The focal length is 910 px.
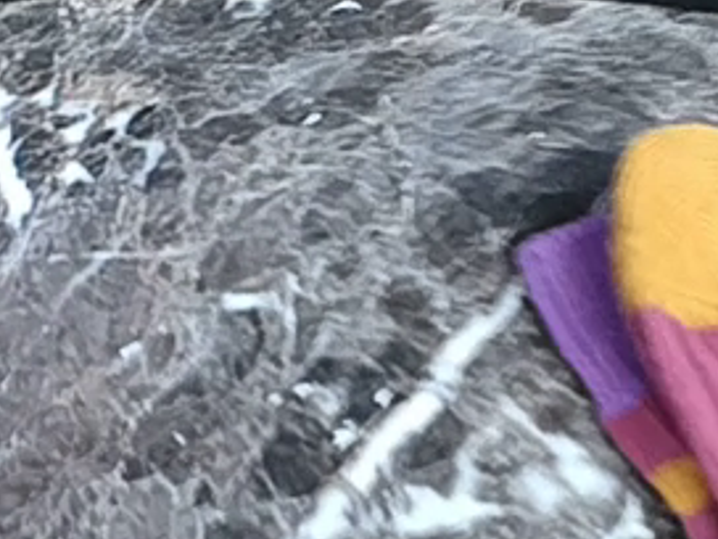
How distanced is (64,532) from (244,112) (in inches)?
3.80

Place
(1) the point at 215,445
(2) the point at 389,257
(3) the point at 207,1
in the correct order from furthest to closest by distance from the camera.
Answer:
1. (3) the point at 207,1
2. (2) the point at 389,257
3. (1) the point at 215,445

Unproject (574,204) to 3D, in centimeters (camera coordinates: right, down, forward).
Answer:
(4.7, -1.5, 19.6)

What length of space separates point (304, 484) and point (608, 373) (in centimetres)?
6.3

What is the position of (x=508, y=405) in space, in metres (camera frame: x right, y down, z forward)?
(0.029, 0.026, 0.174)

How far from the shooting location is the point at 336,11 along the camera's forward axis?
21.6cm

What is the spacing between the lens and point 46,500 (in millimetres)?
159

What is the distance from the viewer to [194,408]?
0.17 m

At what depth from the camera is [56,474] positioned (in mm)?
161

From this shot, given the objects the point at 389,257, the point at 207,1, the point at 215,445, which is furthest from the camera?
the point at 207,1

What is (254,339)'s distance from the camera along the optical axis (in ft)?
0.58

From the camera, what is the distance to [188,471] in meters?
0.16

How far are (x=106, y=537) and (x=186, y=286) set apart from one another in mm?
51

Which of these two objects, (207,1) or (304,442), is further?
(207,1)

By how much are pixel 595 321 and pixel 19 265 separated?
4.64 inches

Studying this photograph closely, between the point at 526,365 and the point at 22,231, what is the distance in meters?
0.11

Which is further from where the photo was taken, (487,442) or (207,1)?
(207,1)

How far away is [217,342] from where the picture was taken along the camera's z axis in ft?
0.57

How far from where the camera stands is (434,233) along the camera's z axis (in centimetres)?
19.0

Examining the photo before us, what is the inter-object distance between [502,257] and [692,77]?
7.7cm

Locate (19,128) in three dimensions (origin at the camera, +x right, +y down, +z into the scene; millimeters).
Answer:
(-76, -33, 195)

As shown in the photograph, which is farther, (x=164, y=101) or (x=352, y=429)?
(x=164, y=101)

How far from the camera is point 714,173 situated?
0.18 metres
